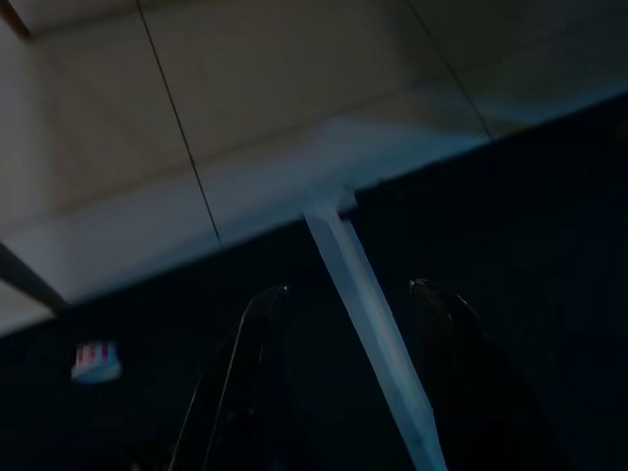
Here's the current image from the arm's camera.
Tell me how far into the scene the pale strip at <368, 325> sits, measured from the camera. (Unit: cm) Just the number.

49.3

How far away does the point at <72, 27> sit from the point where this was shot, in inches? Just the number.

30.4

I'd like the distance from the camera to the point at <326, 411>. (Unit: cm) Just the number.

45.9

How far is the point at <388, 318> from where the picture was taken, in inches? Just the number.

19.5

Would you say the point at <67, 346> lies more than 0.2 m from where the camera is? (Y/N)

Y

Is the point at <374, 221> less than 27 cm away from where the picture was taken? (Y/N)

N

